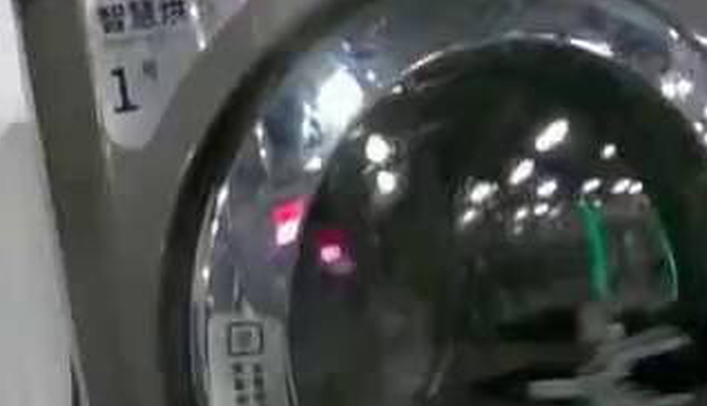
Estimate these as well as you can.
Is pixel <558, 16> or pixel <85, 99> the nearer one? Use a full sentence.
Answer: Comparing pixel <558, 16> and pixel <85, 99>, the smaller distance from the camera belongs to pixel <85, 99>.
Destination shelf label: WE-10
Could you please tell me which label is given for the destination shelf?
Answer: The destination shelf label is WE-10.
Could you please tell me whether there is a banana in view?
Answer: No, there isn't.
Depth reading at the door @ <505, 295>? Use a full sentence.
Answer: From where the picture was taken, the door @ <505, 295> is about 0.634 m away.
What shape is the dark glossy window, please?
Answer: It looks round, though only part of it is in view.
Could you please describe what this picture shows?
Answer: It is a blurry close-up of the front of a grey machine with a dark, glossy window in a shiny rim, labels on its surface, and bright lights reflected in it.
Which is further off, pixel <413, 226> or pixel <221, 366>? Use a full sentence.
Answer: Checking pixel <413, 226> against pixel <221, 366>, the farther from the camera turns out to be pixel <413, 226>.
